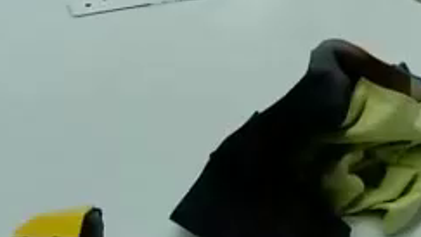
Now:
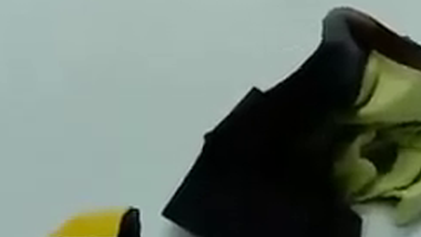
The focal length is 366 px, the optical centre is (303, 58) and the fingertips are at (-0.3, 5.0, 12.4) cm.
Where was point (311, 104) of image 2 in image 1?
[302, 126]
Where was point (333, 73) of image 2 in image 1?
[320, 98]
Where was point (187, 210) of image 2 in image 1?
[193, 216]
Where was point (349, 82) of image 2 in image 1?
[335, 105]
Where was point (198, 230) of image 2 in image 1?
[202, 234]
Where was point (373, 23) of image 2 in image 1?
[361, 53]
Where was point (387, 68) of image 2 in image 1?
[374, 93]
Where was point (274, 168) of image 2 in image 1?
[270, 181]
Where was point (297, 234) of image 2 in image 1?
out of view
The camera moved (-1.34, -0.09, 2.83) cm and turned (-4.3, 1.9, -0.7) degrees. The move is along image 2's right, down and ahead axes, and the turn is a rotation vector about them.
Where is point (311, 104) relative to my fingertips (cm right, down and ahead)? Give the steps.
In image 1: (302, 126)
Lens distortion: small
Without the rotation = (302, 126) rotated by (4.3, -1.9, 0.7) degrees = (289, 98)
Parallax in x = 289 - 311 = -22 px
Pixels from centre = 289 - 303 = -14 px
Depth = (focal length * move right - pixels from centre * move ahead) / parallax = (366 * (-1.34) - (-14) * 2.83) / (-22) = (-490.44 - (-39.62)) / (-22) = -450.82 / (-22) = 20.5 cm
Right of the camera = (x - centre x) * depth / focal length = (311 - 303) * 20.5 / 366 = 0.4 cm
Down from the camera = (y - centre y) * depth / focal length = (104 - 58) * 20.5 / 366 = 2.6 cm
Offset = (right, down, depth) - fingertips = (0.4, 2.6, 20.5) - (-0.3, 5.0, 12.4) = (0.7, -2.4, 8.1) cm
Would closing now pinch that exact spot? no
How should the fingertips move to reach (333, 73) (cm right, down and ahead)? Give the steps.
In image 1: (320, 98)
Lens distortion: small
Without the rotation = (320, 98) rotated by (4.3, -1.9, 0.7) degrees = (307, 70)
Parallax in x = 307 - 333 = -26 px
Pixels from centre = 307 - 303 = 4 px
Depth = (focal length * move right - pixels from centre * move ahead) / parallax = (366 * (-1.34) - 4 * 2.83) / (-26) = (-490.44 - 11.32) / (-26) = -501.76 / (-26) = 19.3 cm
Right of the camera = (x - centre x) * depth / focal length = (333 - 303) * 19.3 / 366 = 1.6 cm
Down from the camera = (y - centre y) * depth / focal length = (73 - 58) * 19.3 / 366 = 0.8 cm
Offset = (right, down, depth) - fingertips = (1.6, 0.8, 19.3) - (-0.3, 5.0, 12.4) = (1.9, -4.2, 6.9) cm
Would closing now pinch that exact spot? no
